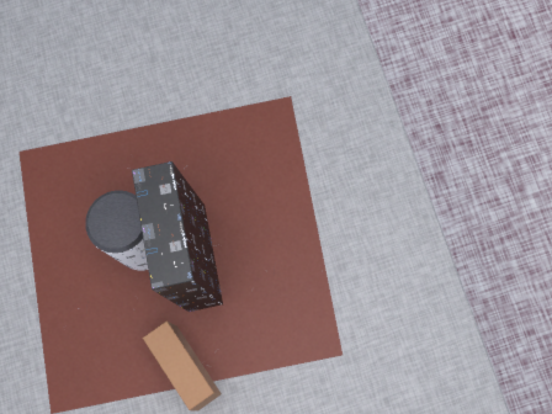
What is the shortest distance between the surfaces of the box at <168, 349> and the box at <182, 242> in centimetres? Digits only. 2
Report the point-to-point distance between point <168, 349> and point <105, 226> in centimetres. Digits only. 15
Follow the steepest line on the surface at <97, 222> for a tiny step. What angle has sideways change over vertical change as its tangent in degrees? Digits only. 90
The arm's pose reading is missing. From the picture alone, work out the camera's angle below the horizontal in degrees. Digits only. 76
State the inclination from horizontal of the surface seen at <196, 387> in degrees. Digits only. 0
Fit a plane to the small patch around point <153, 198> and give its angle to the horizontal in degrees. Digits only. 0
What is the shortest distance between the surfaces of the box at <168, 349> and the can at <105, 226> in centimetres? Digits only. 7
